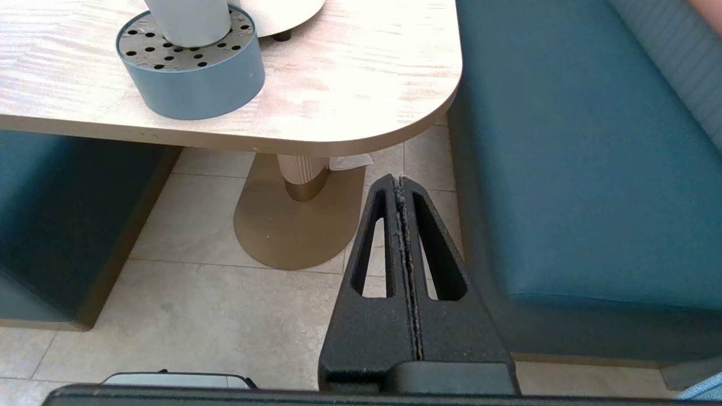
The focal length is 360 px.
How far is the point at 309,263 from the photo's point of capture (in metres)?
1.03

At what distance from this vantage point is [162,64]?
29.8 centimetres

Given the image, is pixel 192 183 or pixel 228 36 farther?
pixel 192 183

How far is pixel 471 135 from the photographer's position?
825 millimetres

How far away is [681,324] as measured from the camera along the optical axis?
0.62 m

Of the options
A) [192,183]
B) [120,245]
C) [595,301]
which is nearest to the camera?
[595,301]

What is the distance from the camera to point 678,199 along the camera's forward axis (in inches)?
26.26

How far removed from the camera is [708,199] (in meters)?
0.67

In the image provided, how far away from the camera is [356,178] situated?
1.20m

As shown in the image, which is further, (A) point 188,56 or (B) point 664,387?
(B) point 664,387

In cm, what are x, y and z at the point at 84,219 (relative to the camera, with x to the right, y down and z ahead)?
(-63.5, 3.5, 82.3)

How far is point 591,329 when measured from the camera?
666 millimetres

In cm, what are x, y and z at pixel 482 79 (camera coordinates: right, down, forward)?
(29.4, -30.5, 87.6)

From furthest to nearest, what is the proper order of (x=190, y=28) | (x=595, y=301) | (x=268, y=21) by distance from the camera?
(x=595, y=301), (x=268, y=21), (x=190, y=28)

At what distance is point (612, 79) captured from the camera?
0.88 metres

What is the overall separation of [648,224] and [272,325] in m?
0.84

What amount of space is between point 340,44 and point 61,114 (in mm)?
280

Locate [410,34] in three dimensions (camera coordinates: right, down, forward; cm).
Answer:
(5.7, -19.8, 42.1)

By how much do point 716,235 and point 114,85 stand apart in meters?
0.92

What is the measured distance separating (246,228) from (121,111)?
30.99 inches

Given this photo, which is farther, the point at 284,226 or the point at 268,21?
the point at 284,226

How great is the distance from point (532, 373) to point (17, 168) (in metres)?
1.18

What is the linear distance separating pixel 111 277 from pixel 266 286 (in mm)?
407
